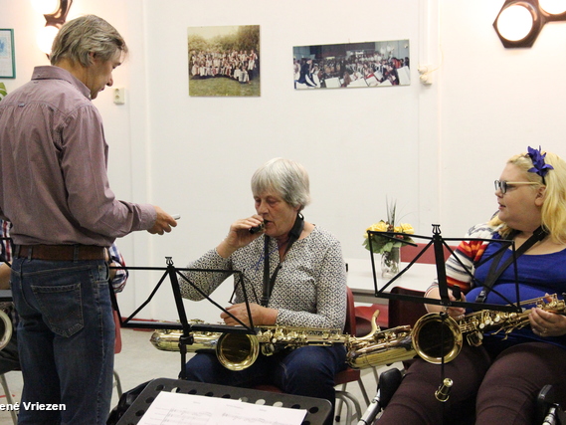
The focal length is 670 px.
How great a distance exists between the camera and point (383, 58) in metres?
4.35

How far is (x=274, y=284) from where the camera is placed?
263 centimetres

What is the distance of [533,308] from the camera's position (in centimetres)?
223

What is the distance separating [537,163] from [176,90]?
9.84ft

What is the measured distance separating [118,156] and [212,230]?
2.95ft

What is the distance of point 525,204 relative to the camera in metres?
2.46

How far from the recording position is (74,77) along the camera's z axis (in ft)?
7.11

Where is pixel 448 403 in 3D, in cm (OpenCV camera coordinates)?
(54, 62, 217)

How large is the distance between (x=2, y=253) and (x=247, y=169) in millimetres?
2237

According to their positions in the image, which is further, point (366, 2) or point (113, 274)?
point (366, 2)

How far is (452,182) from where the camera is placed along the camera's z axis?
4.30m

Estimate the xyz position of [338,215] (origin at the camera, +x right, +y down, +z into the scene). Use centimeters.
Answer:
(38, 2, 460)

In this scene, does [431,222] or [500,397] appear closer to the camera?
[500,397]

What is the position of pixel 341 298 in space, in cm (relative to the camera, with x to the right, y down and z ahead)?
(23, 33, 258)

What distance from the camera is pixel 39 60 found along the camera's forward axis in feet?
16.6

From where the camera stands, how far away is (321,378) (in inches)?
94.3

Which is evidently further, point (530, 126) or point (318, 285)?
point (530, 126)

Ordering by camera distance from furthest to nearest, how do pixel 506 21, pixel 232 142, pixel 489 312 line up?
pixel 232 142
pixel 506 21
pixel 489 312

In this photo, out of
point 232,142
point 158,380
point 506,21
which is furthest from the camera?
point 232,142

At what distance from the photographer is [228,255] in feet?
8.73

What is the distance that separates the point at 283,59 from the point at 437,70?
1040 mm

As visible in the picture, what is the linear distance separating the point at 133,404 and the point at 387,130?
9.79 ft

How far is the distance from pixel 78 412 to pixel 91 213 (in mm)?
655
